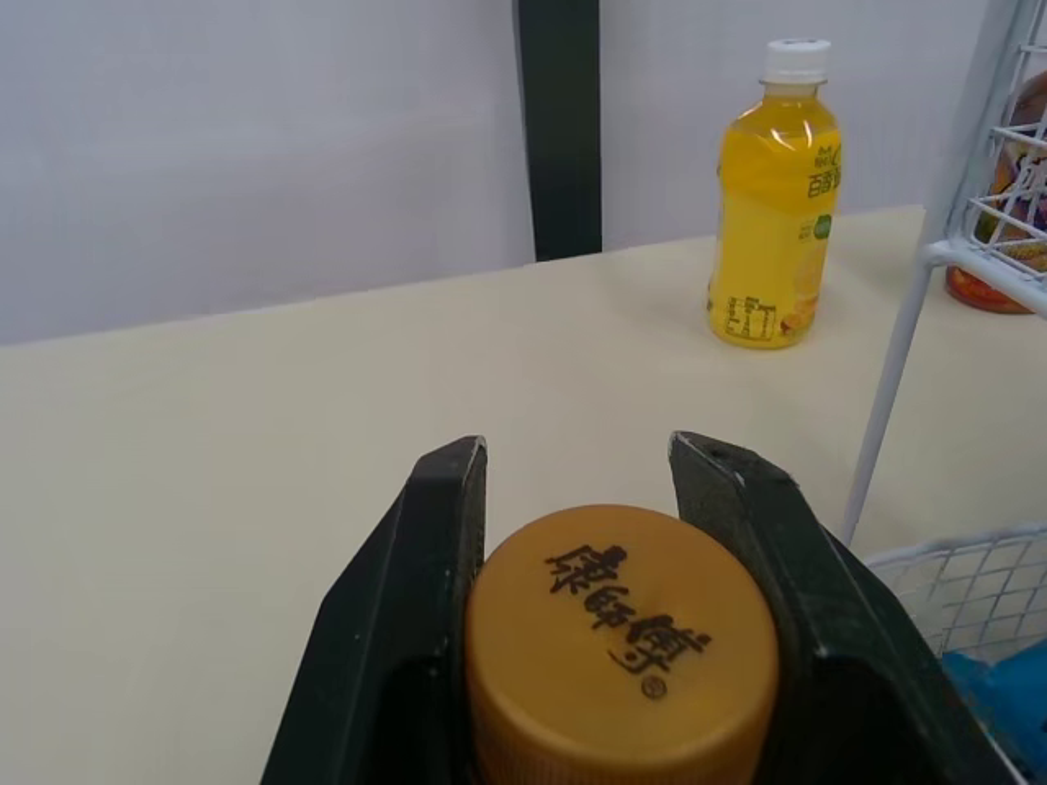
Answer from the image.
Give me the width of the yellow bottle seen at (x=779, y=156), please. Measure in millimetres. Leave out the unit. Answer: 56
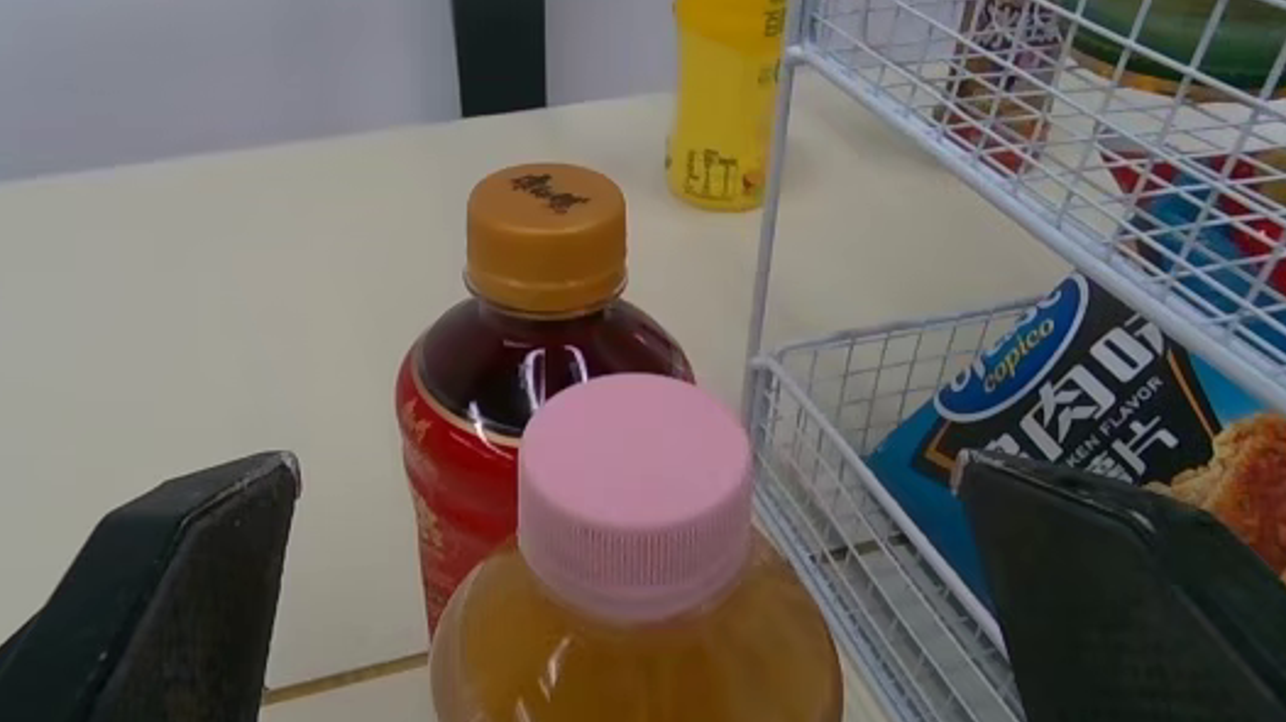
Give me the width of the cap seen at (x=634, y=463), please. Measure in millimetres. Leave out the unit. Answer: 28
